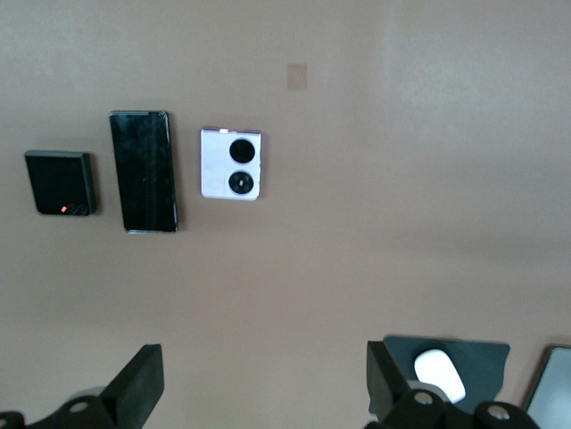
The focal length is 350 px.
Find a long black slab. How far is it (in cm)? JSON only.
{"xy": [143, 170], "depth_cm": 44.1}
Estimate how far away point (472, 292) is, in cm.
51.2
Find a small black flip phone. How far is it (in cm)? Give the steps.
Position in the image: (59, 183)
Edges: (30, 183), (93, 183)
Size in the image = 93 - 30 = 63 px
Actual size ≈ 7.7 cm
Distance from the camera = focal length * actual size / size in the image = 350 * 7.7 / 63 = 42.8 cm
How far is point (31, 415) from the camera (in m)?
0.581
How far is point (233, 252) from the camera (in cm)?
48.9
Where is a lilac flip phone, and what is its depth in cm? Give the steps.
Position in the image: (231, 163)
Edges: (228, 198), (231, 131)
Size in the image = sqrt((231 - 228)^2 + (198 - 131)^2) = 67 px
Actual size ≈ 8.6 cm
Distance from the camera = focal length * actual size / size in the image = 350 * 8.6 / 67 = 44.9 cm
